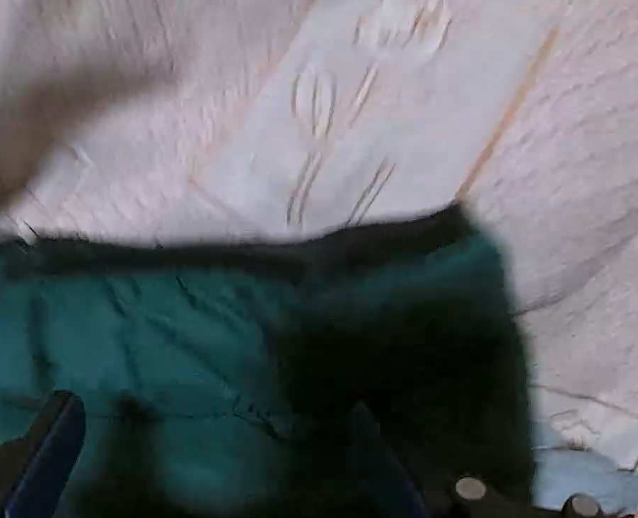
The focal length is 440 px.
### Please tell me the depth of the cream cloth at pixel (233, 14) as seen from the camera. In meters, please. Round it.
about 0.21 meters

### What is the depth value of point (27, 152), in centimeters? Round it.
about 20 centimeters

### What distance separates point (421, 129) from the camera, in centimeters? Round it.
about 20 centimeters

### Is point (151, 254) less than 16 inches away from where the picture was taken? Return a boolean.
true

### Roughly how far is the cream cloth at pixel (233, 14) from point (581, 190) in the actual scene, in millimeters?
about 196 millimeters

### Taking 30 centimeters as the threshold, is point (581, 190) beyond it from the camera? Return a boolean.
false

